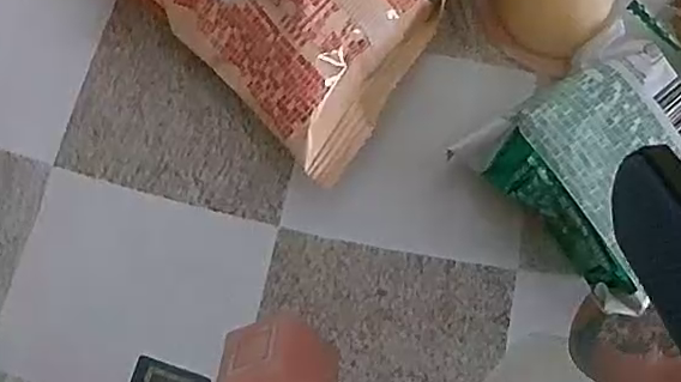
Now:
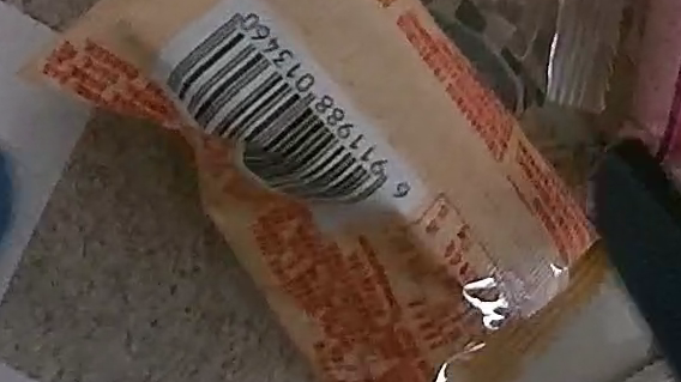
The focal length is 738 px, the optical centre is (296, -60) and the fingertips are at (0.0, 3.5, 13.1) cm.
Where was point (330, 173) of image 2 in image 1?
out of view
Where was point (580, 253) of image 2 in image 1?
[410, 9]
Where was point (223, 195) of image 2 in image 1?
[177, 9]
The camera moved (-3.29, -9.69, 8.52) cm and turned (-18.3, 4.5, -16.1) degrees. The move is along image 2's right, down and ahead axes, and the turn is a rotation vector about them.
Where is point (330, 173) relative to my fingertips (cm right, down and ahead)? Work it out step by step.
Match in image 1: out of view, so can't triangulate
Depth by eye ≈ 9.7 cm
Right of the camera ≈ 0.5 cm
Down from the camera ≈ 3.2 cm
From the fingertips = (right, down, depth) - fingertips = (0.5, 3.2, 9.7) - (0.0, 3.5, 13.1) = (0.5, -0.3, -3.4) cm
If I closed now, would that point be between the fingertips? maybe
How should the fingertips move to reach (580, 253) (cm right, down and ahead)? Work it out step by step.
Match in image 1: (410, 9)
Lens distortion: too large to triangulate
Depth by eye ≈ 11.5 cm
Right of the camera ≈ 5.0 cm
Down from the camera ≈ 5.5 cm
From the fingertips = (right, down, depth) - fingertips = (5.0, 5.5, 11.5) - (0.0, 3.5, 13.1) = (5.0, 2.0, -1.6) cm
If I closed now, would that point be between the fingertips? no
